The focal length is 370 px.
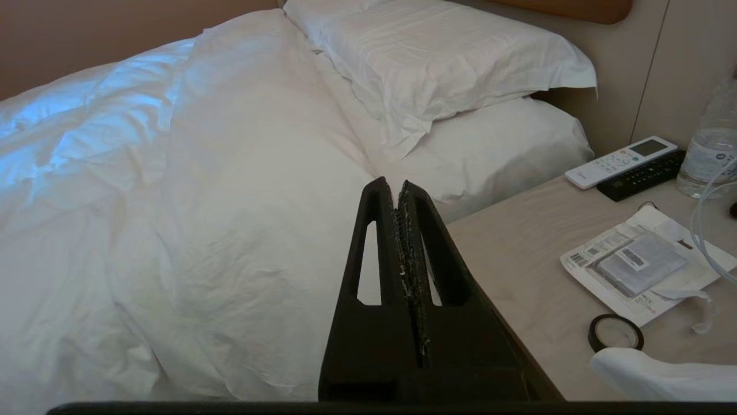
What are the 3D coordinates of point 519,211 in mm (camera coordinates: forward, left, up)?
(646, -261, -6)

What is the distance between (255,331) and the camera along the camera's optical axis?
611mm

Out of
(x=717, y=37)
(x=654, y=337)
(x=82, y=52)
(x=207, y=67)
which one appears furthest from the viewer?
(x=82, y=52)

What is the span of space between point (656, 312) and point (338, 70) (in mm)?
936

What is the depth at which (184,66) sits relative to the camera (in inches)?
57.76

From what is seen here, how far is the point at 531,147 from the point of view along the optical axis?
27.16 inches

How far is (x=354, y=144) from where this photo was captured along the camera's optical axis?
2.043 ft

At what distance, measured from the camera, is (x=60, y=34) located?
219.0cm

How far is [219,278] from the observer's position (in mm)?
596

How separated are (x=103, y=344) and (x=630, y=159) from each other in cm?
96.0

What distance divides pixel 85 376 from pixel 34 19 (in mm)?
2488

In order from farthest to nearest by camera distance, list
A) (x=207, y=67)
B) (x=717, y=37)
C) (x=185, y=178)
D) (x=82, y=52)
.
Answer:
(x=82, y=52), (x=207, y=67), (x=185, y=178), (x=717, y=37)

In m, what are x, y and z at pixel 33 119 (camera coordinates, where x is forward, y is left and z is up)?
(1.415, 1.286, 0.343)

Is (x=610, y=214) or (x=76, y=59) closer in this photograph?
(x=610, y=214)

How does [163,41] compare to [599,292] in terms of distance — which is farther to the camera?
[163,41]

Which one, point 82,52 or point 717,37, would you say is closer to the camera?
point 717,37

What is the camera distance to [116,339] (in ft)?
2.017

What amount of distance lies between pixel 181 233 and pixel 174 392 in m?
0.293

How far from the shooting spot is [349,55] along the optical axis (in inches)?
40.22

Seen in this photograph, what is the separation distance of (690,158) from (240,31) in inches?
63.85

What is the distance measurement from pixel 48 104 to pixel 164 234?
1.400 meters

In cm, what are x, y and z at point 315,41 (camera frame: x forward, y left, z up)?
(129.1, 18.7, 58.2)

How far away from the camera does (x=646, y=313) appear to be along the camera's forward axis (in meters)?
0.462
